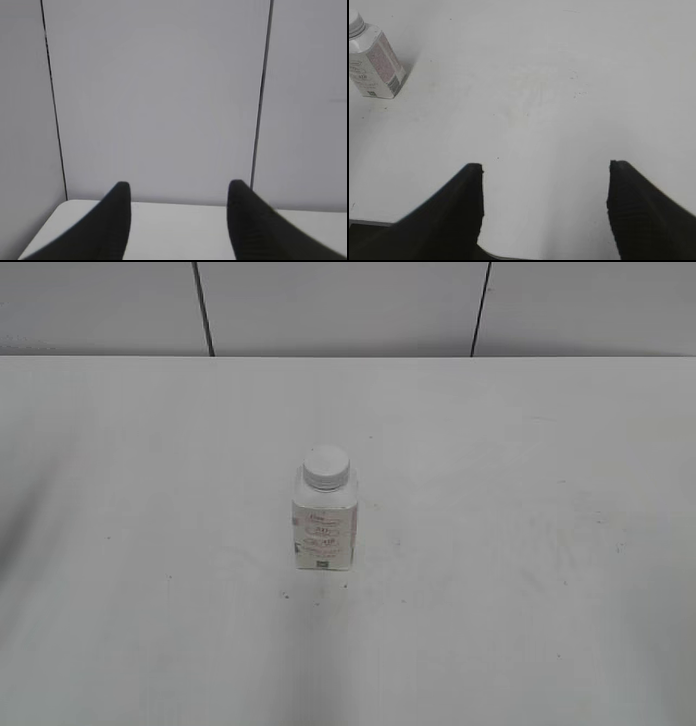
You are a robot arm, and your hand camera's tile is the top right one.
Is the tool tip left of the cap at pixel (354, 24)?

No

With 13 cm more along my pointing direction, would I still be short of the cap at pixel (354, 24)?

Yes

